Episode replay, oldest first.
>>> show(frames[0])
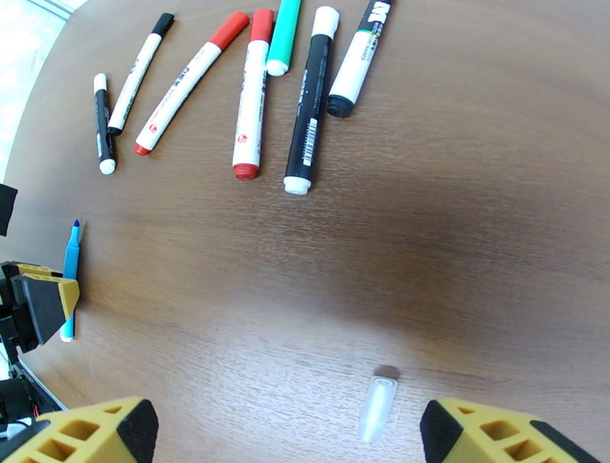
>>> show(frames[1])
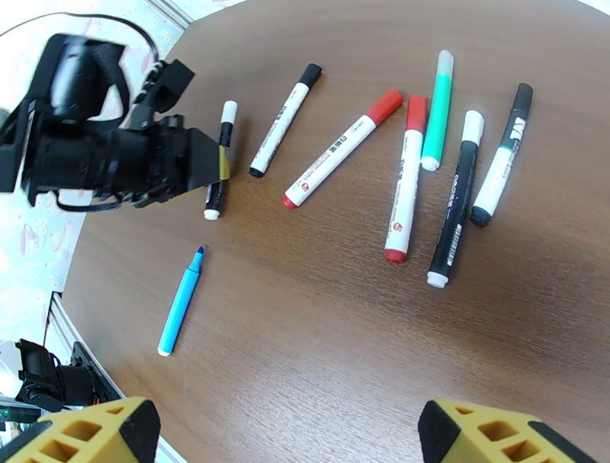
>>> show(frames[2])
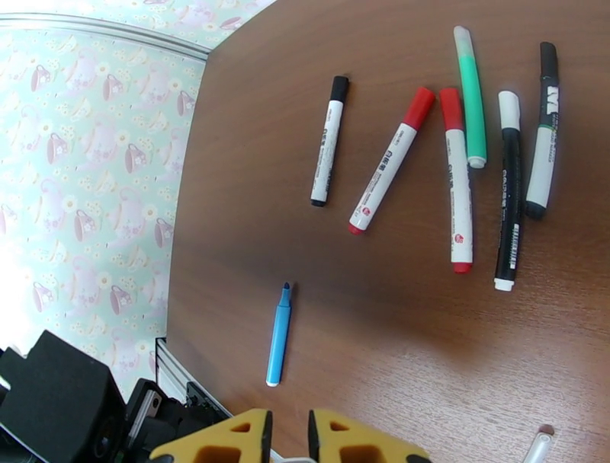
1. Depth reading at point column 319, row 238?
approx. 0.328 metres
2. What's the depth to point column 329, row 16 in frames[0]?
approx. 0.175 metres
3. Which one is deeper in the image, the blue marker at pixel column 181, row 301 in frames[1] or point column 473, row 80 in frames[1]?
the blue marker at pixel column 181, row 301 in frames[1]
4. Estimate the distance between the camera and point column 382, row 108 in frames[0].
approx. 0.174 metres
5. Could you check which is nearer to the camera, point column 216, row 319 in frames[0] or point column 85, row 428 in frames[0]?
point column 85, row 428 in frames[0]
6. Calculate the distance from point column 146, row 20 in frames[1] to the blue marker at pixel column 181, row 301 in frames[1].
approx. 0.685 metres
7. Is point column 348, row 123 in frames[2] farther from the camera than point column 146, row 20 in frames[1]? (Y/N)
N
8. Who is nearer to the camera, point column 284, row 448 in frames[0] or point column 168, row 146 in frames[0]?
point column 284, row 448 in frames[0]
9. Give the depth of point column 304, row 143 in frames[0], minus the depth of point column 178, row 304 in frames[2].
-0.437 metres
